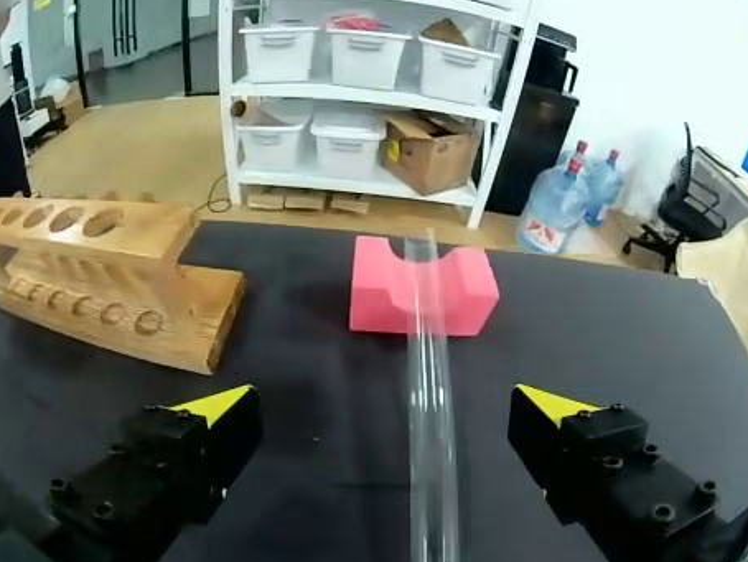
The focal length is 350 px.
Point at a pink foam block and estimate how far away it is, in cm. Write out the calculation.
Pixel: (383, 281)
Opposite edges: (353, 282), (498, 294)
Size in the image = √((498 - 353)² + (294 - 282)²) = 145 px
Actual size ≈ 8.0 cm
Distance = focal length × actual size / size in the image = 350 × 8.0 / 145 = 19.3 cm
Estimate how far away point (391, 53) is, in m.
1.066
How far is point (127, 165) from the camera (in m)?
1.670
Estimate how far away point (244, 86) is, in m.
1.124
